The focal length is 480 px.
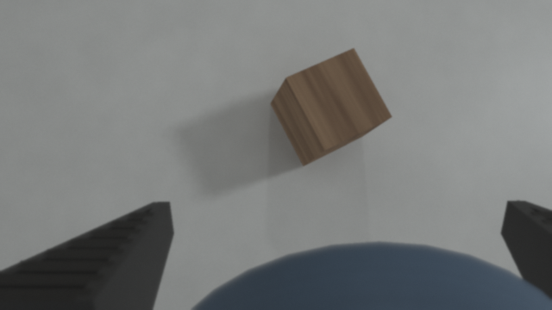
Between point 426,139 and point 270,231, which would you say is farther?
point 426,139

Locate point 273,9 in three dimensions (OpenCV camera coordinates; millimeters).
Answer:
(-1, -78, 254)

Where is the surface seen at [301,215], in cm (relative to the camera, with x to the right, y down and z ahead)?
(1.2, 3.0, 23.3)

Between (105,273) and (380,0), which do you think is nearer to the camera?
(105,273)

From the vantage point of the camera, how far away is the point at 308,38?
25.5cm

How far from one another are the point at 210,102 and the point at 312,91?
0.181 feet

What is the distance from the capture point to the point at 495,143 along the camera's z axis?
10.40 inches

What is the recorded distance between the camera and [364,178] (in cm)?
24.4

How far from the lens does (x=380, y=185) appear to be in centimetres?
24.5

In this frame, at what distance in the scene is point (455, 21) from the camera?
27.6 cm

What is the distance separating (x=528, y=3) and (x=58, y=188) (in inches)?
11.11

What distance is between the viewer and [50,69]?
224 mm

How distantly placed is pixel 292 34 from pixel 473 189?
0.414 ft

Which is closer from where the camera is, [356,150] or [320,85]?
[320,85]

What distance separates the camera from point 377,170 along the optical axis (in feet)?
0.808

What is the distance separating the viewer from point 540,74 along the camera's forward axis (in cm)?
28.1

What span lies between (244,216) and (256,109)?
5.4cm
